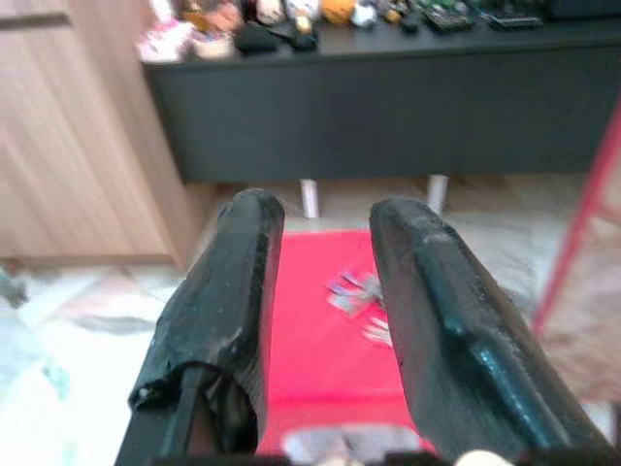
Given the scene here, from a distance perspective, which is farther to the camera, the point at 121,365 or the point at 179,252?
the point at 179,252

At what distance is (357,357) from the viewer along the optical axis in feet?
1.402

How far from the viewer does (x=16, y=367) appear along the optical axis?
961 millimetres

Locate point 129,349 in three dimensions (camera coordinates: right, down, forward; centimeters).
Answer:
(-45.1, 31.1, 97.5)

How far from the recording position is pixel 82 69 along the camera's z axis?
2.551 feet

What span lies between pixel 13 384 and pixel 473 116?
1297 mm

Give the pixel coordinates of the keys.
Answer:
(357, 293)

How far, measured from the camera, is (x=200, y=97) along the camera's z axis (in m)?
0.973

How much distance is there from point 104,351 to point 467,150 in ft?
3.509

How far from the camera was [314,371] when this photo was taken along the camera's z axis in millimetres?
421

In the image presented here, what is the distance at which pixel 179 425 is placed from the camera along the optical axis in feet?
0.181

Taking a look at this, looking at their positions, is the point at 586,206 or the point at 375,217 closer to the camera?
the point at 375,217

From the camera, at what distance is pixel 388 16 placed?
3.501 feet

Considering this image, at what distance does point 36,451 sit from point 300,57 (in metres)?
1.028

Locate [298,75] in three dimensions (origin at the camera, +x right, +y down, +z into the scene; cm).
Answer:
(-2.3, -36.0, 92.3)

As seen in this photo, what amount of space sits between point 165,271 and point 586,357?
1046mm

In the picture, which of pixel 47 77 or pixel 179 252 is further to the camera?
pixel 179 252

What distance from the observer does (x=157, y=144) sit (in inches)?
39.52
